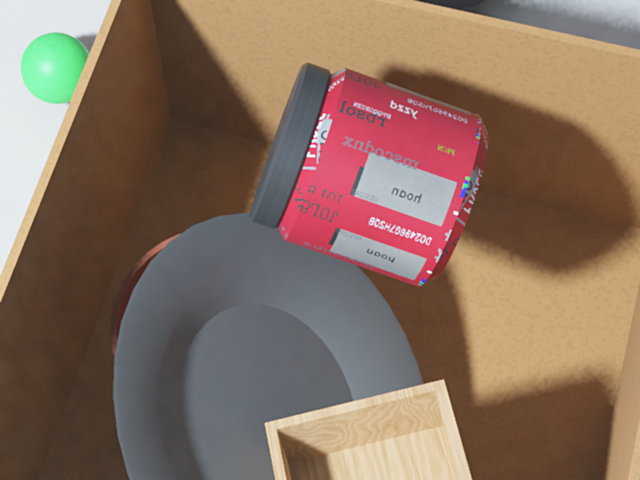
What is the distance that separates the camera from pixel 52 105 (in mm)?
992

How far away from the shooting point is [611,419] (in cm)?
89.2

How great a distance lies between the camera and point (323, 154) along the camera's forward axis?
0.750 meters

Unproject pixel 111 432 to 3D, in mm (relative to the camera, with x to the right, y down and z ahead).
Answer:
(-114, 105, 892)

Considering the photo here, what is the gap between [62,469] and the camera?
0.883 meters

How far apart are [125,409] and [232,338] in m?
0.085

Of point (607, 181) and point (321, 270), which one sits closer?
point (321, 270)

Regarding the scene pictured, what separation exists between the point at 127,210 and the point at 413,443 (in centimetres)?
24.6

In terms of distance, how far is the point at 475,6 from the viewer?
1.022 m

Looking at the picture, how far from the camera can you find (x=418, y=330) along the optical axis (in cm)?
91.8

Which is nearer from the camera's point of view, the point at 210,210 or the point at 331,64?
the point at 331,64

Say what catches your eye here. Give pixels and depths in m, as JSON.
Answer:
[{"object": "jar", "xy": [371, 173], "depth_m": 0.752}]

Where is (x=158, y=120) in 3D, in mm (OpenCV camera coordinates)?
(-94, -70, 952)

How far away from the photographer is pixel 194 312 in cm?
77.1

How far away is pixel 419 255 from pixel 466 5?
11.02 inches

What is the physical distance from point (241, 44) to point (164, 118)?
98 mm

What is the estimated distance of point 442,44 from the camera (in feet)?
2.744

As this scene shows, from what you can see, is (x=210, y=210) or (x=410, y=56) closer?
(x=410, y=56)
